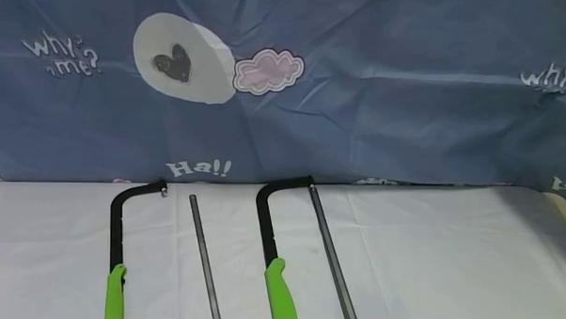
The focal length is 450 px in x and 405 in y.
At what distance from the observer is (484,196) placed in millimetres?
775

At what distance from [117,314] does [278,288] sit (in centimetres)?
20.9

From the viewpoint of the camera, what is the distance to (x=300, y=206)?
705mm

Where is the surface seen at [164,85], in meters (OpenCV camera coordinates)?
(-0.145, -0.099, 0.559)

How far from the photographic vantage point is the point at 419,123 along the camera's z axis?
0.667 meters

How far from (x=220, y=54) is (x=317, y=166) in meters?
0.260

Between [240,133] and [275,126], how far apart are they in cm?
5.2

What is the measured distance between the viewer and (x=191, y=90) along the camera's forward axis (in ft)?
1.848

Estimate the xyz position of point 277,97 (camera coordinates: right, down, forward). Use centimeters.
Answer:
(-0.8, -8.3, 57.2)

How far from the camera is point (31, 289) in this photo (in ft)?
1.724

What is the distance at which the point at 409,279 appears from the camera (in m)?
0.615

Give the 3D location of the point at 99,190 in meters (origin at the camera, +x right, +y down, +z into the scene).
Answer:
(-0.286, 0.052, 0.680)

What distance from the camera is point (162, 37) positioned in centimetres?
51.6

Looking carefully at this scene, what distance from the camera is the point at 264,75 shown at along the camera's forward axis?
1.802 ft

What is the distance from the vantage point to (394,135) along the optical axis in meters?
0.675
